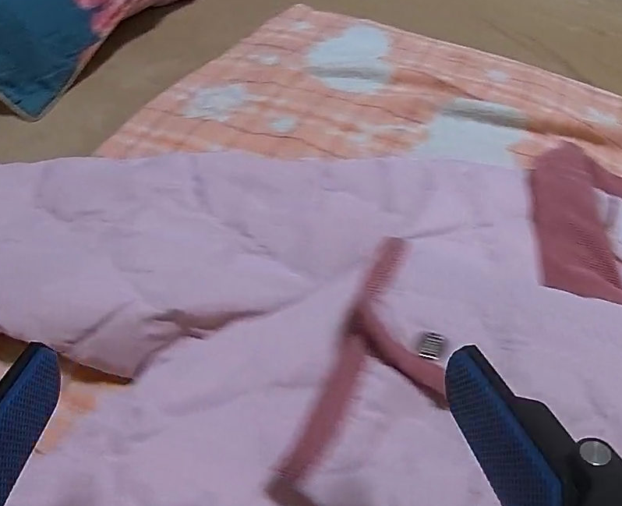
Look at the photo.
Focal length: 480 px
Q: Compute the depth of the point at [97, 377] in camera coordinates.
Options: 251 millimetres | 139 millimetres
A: 251 millimetres
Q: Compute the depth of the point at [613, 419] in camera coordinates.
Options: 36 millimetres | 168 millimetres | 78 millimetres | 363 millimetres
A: 168 millimetres
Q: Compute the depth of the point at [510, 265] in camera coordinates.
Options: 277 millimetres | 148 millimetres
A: 277 millimetres
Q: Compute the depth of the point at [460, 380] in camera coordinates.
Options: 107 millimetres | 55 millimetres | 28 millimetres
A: 107 millimetres
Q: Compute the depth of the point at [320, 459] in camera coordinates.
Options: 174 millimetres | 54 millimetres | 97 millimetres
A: 174 millimetres
